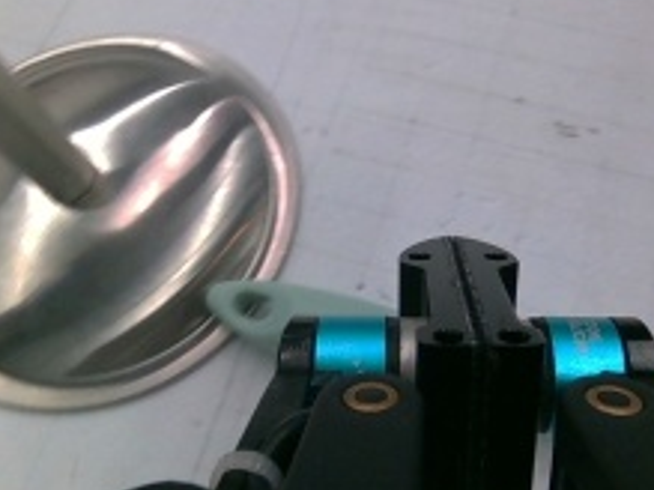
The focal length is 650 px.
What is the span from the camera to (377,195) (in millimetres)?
232

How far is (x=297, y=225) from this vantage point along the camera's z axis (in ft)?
0.758

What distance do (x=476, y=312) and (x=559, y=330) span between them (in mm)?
10

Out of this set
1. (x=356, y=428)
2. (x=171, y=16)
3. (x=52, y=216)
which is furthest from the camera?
(x=171, y=16)

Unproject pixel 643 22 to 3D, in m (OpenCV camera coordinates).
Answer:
(0.125, -0.088, 0.247)

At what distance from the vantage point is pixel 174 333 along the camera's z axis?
21.6 cm

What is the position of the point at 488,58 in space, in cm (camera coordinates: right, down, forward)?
(6.3, -7.3, 24.9)

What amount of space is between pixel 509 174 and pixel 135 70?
0.485 feet

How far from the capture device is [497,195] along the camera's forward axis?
0.740 feet

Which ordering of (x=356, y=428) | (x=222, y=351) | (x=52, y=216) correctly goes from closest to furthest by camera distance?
(x=356, y=428), (x=222, y=351), (x=52, y=216)

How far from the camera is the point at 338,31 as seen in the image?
0.263m

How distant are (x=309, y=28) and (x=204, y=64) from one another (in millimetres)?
44

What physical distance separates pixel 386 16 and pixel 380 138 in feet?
0.189

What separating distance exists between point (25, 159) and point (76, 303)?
0.049 metres

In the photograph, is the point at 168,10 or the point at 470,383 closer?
the point at 470,383

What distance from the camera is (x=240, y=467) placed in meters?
0.063

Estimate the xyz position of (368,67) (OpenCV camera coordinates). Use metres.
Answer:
(0.017, -0.069, 0.255)

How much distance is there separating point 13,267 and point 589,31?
0.230 meters

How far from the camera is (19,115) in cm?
19.0

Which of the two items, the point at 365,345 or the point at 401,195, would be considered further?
the point at 401,195

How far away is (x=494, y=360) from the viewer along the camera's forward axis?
0.068 meters

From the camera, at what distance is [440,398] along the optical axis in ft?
0.233
